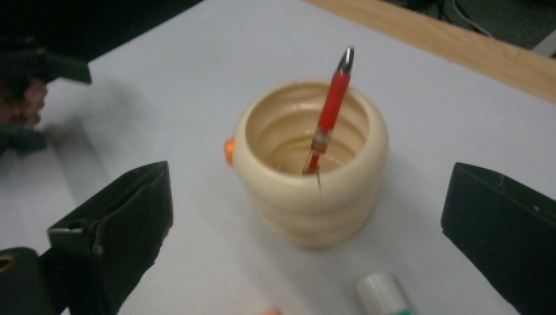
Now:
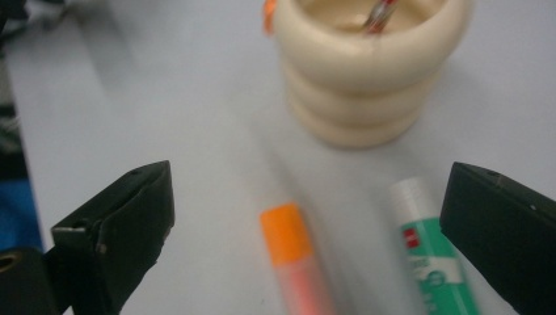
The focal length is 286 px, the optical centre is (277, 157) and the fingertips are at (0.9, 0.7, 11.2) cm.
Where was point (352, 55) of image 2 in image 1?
[301, 186]
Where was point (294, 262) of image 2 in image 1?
out of view
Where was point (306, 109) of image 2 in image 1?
[273, 222]
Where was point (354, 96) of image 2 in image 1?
[311, 215]
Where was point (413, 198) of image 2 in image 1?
[380, 294]
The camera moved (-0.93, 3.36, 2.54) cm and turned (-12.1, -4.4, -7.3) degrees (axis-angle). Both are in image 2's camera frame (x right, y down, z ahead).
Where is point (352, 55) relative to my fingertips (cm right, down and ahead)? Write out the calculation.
Match in image 1: (301, 186)
Lens distortion: small
Corrected for the turn = (301, 186) rotated by (12.1, 4.4, 7.3) degrees = (323, 130)
Shift in y = 130 - 55 = 75 px
Pixels from centre = 130 - 157 = -27 px
Depth = (focal length × move down - pixels from centre × move ahead) / shift = (286 × 3.36 - (-27) × 2.54) / 75 = (960.96 - (-68.58)) / 75 = 1029.54 / 75 = 13.7 cm
Right of the camera = (x - centre x) × depth / focal length = (352 - 277) × 13.7 / 286 = 3.6 cm
Down from the camera = (y - centre y) × depth / focal length = (55 - 157) × 13.7 / 286 = -4.9 cm
Offset = (right, down, depth) - fingertips = (3.6, -4.9, 13.7) - (0.9, 0.7, 11.2) = (2.7, -5.6, 2.5) cm
Between the fingers? no
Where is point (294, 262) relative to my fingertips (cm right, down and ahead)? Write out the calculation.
Match in image 1: out of view, so can't triangulate
Depth by eye ≈ 17.1 cm
Right of the camera = (x - centre x) × depth / focal length = (294 - 277) × 17.1 / 286 = 1.0 cm
Down from the camera = (y - centre y) × depth / focal length = (262 - 157) × 17.1 / 286 = 6.3 cm
Offset = (right, down, depth) - fingertips = (1.0, 6.3, 17.1) - (0.9, 0.7, 11.2) = (0.1, 5.6, 5.9) cm
Between the fingers? no
